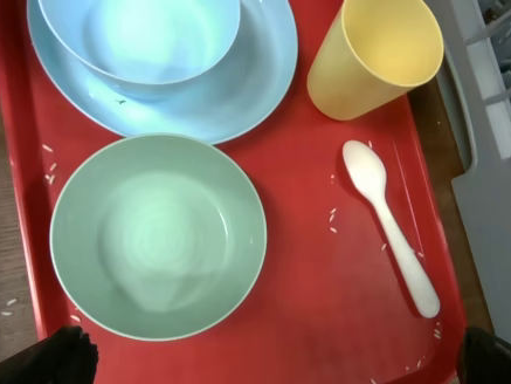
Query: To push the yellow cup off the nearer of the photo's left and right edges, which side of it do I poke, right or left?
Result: Left.
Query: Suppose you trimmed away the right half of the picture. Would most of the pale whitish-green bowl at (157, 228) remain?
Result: Yes.
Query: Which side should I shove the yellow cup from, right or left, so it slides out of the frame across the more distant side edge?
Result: Right.
